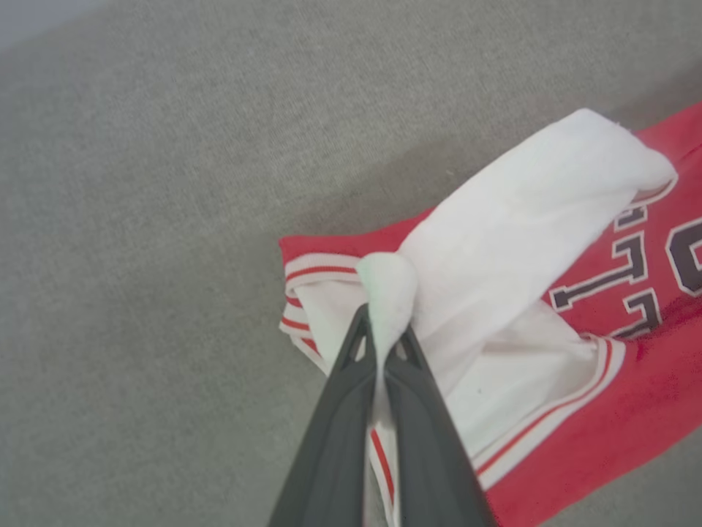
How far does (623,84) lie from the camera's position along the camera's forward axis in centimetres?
21.4

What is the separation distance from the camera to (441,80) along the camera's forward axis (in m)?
0.218

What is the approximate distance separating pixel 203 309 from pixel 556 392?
0.640 feet

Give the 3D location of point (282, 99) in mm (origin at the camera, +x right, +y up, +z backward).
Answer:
(-40, 98, -222)

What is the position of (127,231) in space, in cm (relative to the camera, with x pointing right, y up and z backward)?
(-12.4, 1.8, -21.1)

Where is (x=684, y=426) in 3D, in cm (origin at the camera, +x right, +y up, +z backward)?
(18.6, -9.1, -17.2)

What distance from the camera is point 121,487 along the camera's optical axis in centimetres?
19.1

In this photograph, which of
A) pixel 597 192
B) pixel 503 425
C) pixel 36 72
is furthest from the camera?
pixel 36 72

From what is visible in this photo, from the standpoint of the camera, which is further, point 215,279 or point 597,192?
point 215,279

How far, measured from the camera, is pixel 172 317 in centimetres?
20.1

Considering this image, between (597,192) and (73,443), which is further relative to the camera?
(73,443)

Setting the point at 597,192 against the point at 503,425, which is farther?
the point at 503,425

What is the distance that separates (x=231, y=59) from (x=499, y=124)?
6.66 inches

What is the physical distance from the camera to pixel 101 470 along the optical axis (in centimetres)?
19.3

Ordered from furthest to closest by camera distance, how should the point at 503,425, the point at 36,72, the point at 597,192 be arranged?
the point at 36,72
the point at 503,425
the point at 597,192

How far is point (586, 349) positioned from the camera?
6.82 inches

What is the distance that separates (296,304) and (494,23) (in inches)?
8.59

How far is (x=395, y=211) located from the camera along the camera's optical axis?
20.4cm

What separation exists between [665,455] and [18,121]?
17.81 inches

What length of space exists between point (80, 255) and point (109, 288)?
0.026m

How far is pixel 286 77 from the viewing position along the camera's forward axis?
0.739ft

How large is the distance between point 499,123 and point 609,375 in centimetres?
15.6

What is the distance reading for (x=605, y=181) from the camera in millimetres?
123
